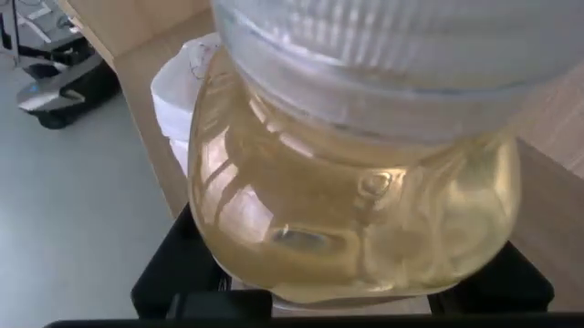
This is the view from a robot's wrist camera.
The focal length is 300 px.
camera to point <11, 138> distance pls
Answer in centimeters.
170.9 cm.
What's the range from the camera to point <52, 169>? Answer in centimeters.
151.7 cm.
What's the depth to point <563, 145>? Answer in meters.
0.328 m.
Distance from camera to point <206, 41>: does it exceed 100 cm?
No.
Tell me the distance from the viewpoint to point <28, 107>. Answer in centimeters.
148.5 cm.
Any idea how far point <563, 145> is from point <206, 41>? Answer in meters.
0.492 m.
